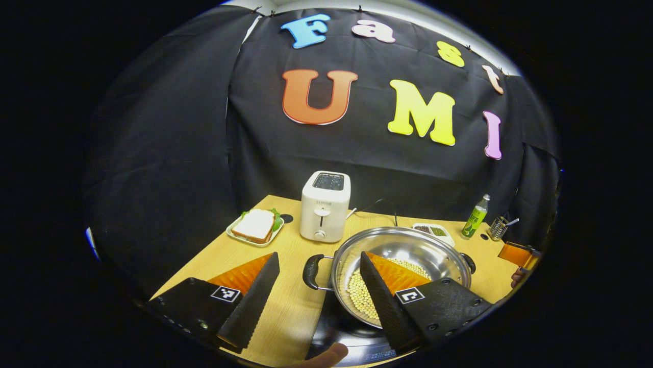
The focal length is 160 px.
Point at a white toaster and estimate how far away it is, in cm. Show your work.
Pixel: (327, 187)
Edge pixels: (301, 203), (348, 209)
Span in pixels = √((348 - 301)² + (209 - 203)²) = 47 px
Physical span ≈ 11.4 cm
Distance = focal length · physical span / span in pixels = 160 · 11.4 / 47 = 38.8 cm
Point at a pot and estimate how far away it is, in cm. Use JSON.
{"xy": [400, 243], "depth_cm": 32.8}
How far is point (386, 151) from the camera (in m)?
0.625
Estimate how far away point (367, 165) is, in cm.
64.9
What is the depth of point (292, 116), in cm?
61.9
